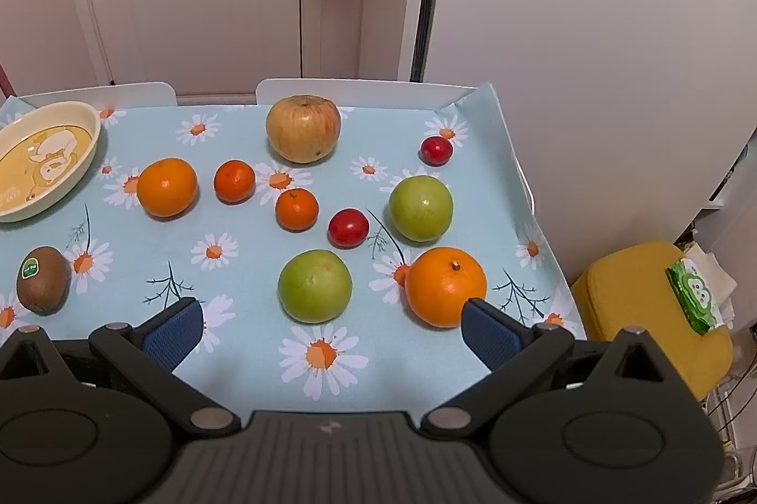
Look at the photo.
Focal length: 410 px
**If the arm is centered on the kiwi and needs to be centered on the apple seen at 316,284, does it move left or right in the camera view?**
right

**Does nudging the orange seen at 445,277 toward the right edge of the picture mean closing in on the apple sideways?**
no

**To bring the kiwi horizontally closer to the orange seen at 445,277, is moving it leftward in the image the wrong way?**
yes

